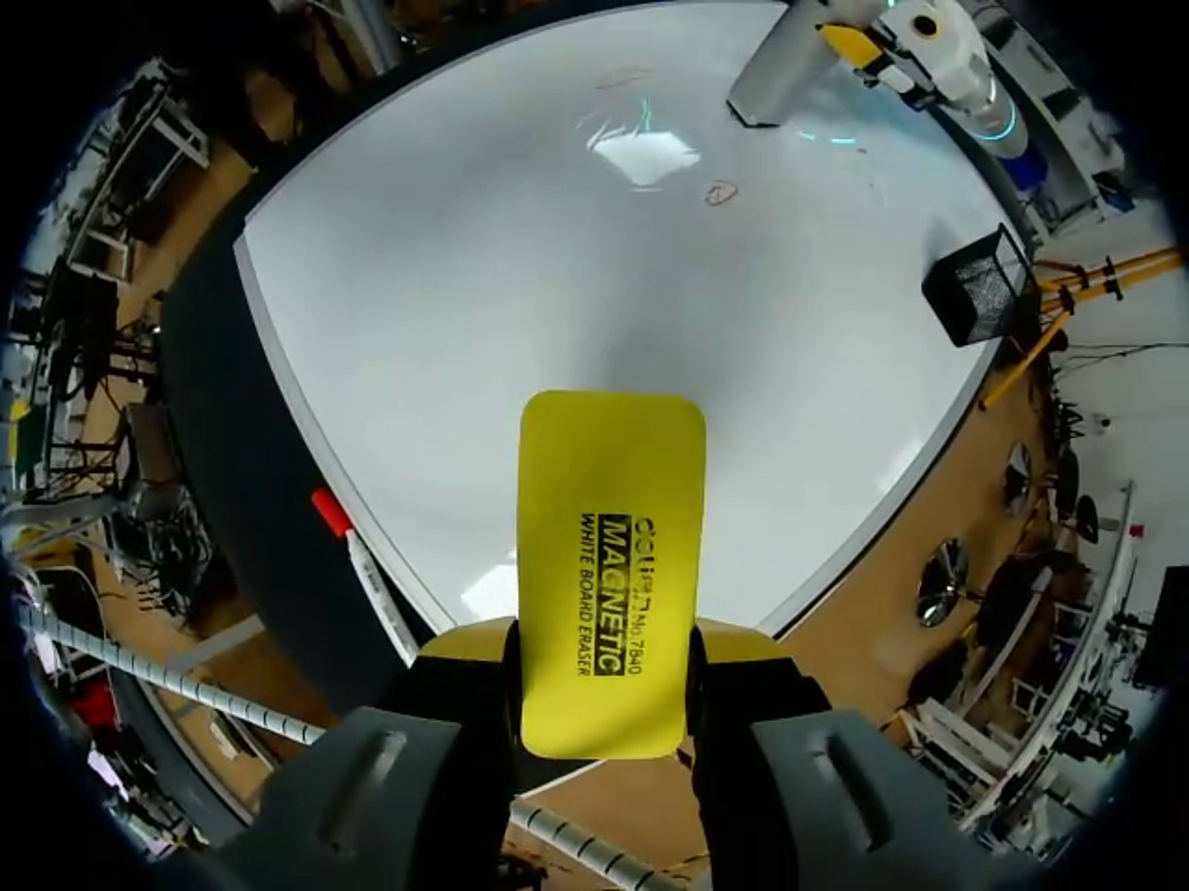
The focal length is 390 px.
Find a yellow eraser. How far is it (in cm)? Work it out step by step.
Position in the image: (614, 463)
Opposite edges: (519, 575), (695, 575)
Size in pixels = 695 − 519 = 176 px
Real size ≈ 4.4 cm
Distance from the camera = focal length × real size ÷ size in pixels = 390 × 4.4 ÷ 176 = 9.8 cm
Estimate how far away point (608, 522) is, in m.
0.090
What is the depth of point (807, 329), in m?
0.240
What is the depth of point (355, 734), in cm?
4.8
